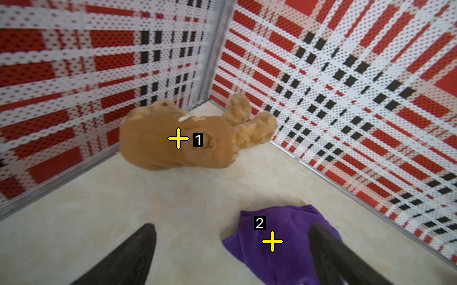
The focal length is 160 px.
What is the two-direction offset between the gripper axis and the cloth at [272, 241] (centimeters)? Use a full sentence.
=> To aim the arm at the cloth at [272, 241], jog it 6.8 cm to the right and 15.8 cm down.
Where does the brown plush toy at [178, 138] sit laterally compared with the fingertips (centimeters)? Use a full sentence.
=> The left/right gap between the gripper fingers and the brown plush toy at [178, 138] measures 8.4 cm to the left.
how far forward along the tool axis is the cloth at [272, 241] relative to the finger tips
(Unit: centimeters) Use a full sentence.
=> Looking down the gripper's axis, the fingertips are behind the cloth at [272, 241] by 9.4 cm.
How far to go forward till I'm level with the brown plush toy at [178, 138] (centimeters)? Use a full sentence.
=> The along-axis distance from the fingertips to the brown plush toy at [178, 138] works out to 17.6 cm.
